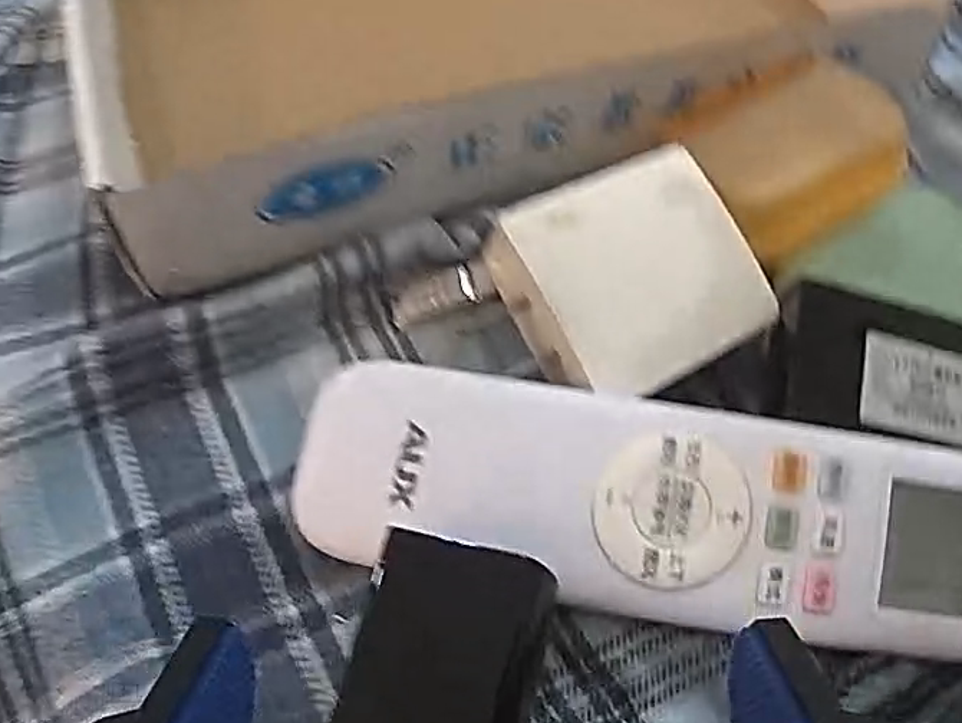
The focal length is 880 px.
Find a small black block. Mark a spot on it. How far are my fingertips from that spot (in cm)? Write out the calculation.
Where the fingertips would meet: pixel (489, 631), depth ≈ 13.1 cm
Small black block: pixel (444, 676), depth ≈ 13.1 cm
Forward = object depth − fingertip depth = 13.1 − 13.1 = 0.0 cm
Right of the fingertips ≈ -0.7 cm
Down from the fingertips ≈ 0.7 cm
Straight-line distance = √(forward² + right² + down²) = √(0.0² + (-0.7)² + 0.7²) = 1.0 cm
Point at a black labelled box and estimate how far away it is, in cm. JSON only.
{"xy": [918, 374], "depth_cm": 16.9}
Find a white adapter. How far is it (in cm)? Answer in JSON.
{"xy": [638, 273], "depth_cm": 18.0}
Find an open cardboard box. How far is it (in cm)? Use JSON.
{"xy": [480, 7], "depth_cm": 26.5}
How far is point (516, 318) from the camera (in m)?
0.191
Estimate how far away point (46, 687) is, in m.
0.154
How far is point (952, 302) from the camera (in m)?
0.198
